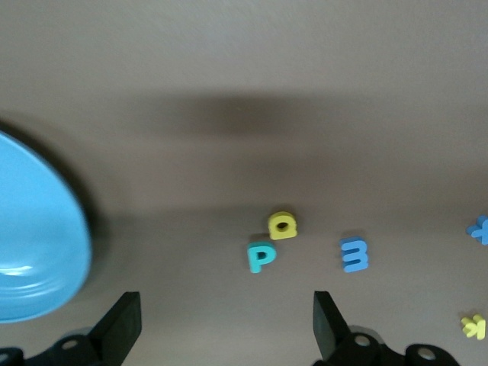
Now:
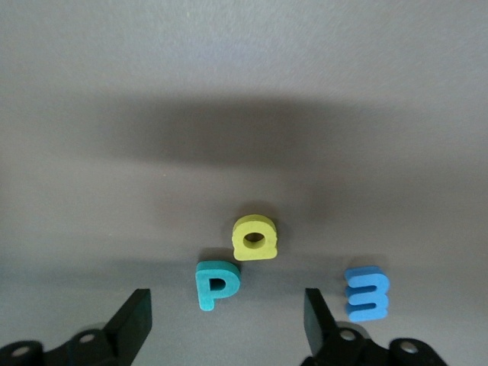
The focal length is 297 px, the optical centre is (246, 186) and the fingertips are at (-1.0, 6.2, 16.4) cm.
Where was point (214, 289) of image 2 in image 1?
[260, 259]
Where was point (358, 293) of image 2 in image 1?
[348, 254]
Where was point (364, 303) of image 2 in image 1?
[353, 259]
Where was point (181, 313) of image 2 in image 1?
[238, 276]
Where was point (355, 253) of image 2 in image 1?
[344, 229]
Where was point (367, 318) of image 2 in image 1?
[355, 269]
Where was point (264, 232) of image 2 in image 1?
[288, 221]
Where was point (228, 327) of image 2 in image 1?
[270, 283]
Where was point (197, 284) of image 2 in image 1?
[248, 256]
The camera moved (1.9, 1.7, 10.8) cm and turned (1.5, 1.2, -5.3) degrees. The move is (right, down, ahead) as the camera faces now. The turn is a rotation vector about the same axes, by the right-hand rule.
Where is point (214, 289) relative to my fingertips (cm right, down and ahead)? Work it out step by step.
Match in image 1: (260, 259)
Lens distortion: small
Corrected for the turn = (260, 259) rotated by (-1.5, -1.2, 5.3) degrees = (247, 268)
Parallax in x = 247 - 214 = 33 px
Pixels from centre = 247 - 246 = 1 px
Depth = (focal length * move right - pixels from centre * move ahead) / parallax = (297 * 1.9 - 1 * 10.8) / 33 = (564.3 - 10.8) / 33 = 553.5 / 33 = 16.8 cm
Right of the camera = (x - centre x) * depth / focal length = (214 - 246) * 16.8 / 297 = -1.8 cm
Down from the camera = (y - centre y) * depth / focal length = (289 - 186) * 16.8 / 297 = 5.8 cm
Offset = (right, down, depth) - fingertips = (-1.8, 5.8, 16.8) - (-1.0, 6.2, 16.4) = (-0.8, -0.4, 0.4) cm
Between the fingers? yes
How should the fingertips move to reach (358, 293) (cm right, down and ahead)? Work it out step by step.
Match in image 1: (348, 254)
Lens distortion: small
Corrected for the turn = (348, 254) rotated by (-1.5, -1.2, 5.3) degrees = (335, 271)
Parallax in x = 335 - 358 = -23 px
Pixels from centre = 335 - 246 = 89 px
Depth = (focal length * move right - pixels from centre * move ahead) / parallax = (297 * 1.9 - 89 * 10.8) / (-23) = (564.3 - 961.2) / (-23) = -396.9 / (-23) = 17.3 cm
Right of the camera = (x - centre x) * depth / focal length = (358 - 246) * 17.3 / 297 = 6.5 cm
Down from the camera = (y - centre y) * depth / focal length = (293 - 186) * 17.3 / 297 = 6.2 cm
Offset = (right, down, depth) - fingertips = (6.5, 6.2, 17.3) - (-1.0, 6.2, 16.4) = (7.5, 0.0, 0.9) cm
Between the fingers? no
